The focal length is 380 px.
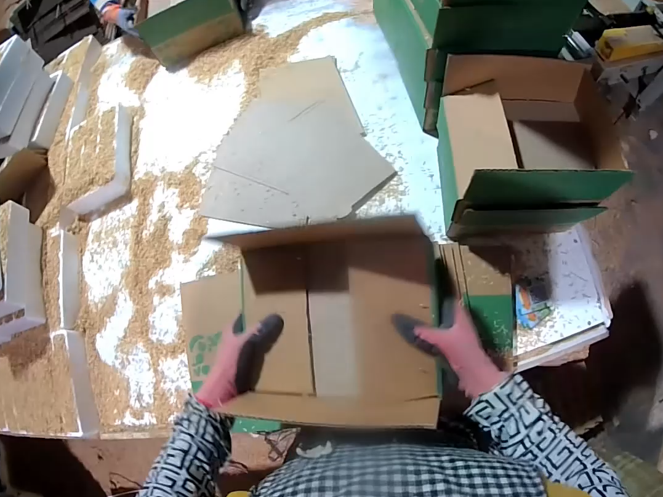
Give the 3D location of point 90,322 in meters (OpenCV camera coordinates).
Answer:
(-0.561, 0.168, 0.732)

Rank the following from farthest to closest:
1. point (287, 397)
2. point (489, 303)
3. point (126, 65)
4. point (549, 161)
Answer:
point (126, 65)
point (489, 303)
point (549, 161)
point (287, 397)

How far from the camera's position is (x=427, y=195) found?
2.300 feet

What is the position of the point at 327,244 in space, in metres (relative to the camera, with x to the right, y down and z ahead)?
(-0.005, -0.005, 0.452)

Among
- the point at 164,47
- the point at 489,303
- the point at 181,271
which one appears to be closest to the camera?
the point at 489,303

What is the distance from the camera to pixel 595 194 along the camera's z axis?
443mm

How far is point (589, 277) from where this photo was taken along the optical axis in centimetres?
61.1

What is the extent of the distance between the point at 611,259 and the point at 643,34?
945 millimetres

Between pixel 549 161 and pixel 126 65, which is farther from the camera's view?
pixel 126 65

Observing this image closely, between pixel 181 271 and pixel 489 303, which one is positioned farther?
pixel 181 271

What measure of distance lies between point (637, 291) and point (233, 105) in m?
1.649

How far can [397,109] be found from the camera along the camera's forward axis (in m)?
0.759

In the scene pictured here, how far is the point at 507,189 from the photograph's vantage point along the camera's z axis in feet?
1.566

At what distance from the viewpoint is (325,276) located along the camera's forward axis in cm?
44.7

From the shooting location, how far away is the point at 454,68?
521 millimetres

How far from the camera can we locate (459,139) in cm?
50.5

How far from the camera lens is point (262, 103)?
78.8 centimetres

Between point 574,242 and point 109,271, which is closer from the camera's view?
point 574,242

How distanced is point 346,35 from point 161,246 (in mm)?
656

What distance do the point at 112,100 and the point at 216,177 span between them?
1.670ft

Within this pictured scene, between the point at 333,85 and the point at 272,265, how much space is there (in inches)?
19.66

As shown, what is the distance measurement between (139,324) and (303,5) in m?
0.890

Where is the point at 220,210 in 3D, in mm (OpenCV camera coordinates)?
(-229, -77, 749)
